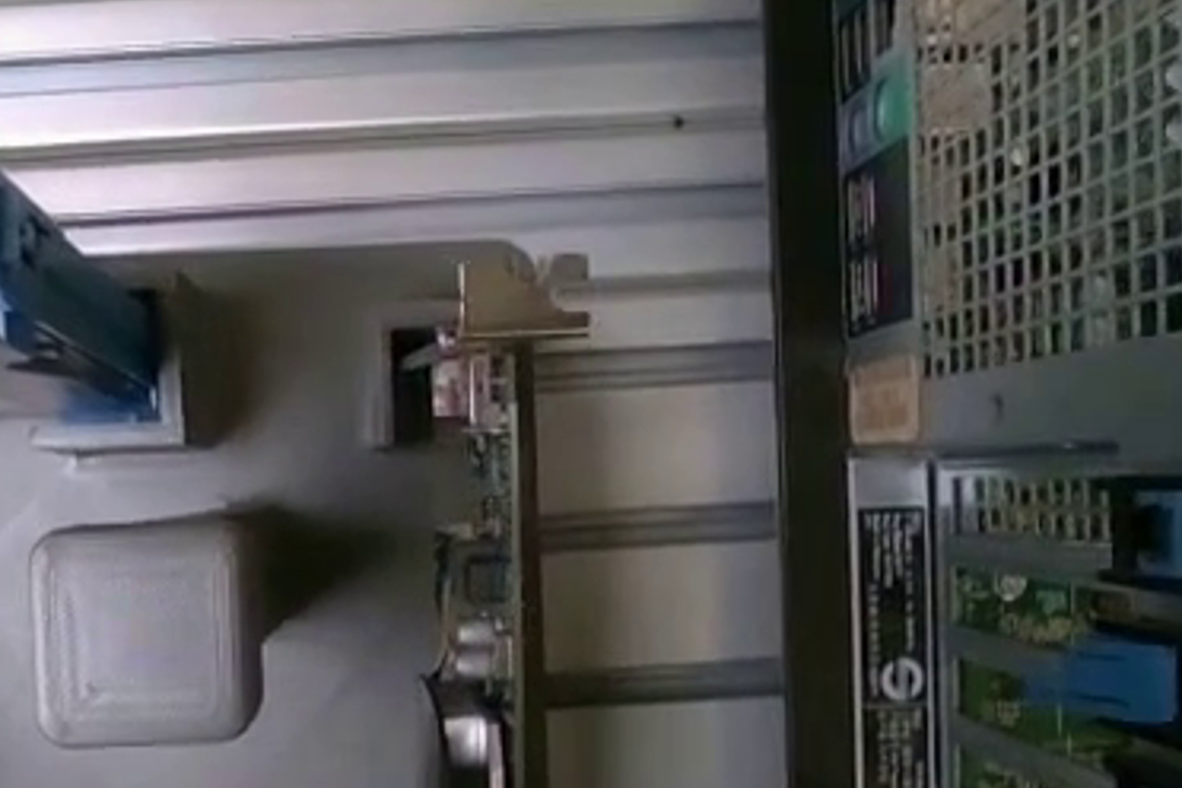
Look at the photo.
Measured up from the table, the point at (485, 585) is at 3 inches.
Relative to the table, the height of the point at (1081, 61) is 5 inches.
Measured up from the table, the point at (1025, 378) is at 4 inches.
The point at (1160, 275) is 5 inches above the table.
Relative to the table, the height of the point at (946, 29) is 3 inches.
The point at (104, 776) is 0 inches above the table.
